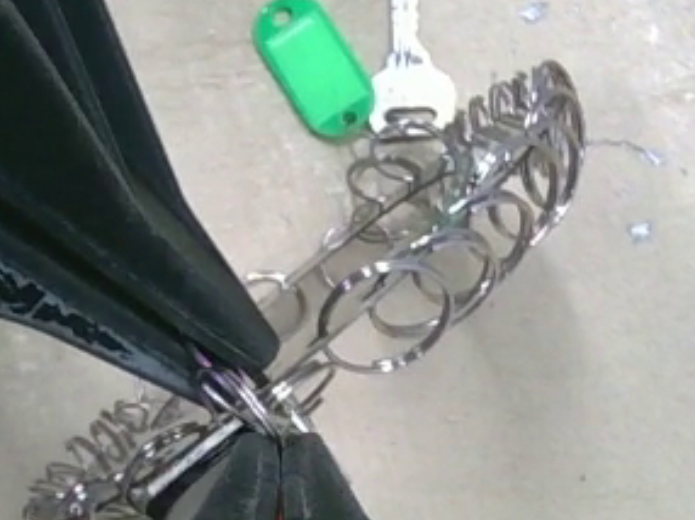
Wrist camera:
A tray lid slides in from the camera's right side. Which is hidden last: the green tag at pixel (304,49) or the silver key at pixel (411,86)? the green tag
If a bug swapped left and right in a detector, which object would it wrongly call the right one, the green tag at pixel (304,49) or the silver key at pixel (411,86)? the green tag
